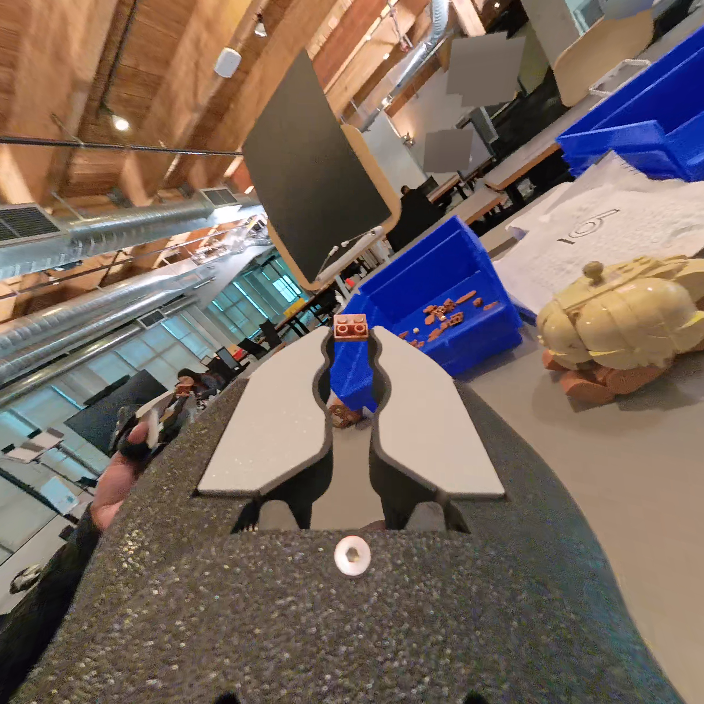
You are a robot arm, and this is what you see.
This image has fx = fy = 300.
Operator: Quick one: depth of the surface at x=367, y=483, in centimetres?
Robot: Looks like 27.7 centimetres.
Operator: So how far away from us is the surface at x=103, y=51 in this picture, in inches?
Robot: 96.1 inches from the camera.
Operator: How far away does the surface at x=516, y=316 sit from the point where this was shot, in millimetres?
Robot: About 255 millimetres from the camera.
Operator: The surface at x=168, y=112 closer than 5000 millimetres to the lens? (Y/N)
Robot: Y.
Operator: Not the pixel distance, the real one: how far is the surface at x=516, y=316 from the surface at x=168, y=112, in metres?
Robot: Best guess: 4.443 metres.
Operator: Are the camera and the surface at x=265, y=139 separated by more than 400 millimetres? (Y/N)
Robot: Y.
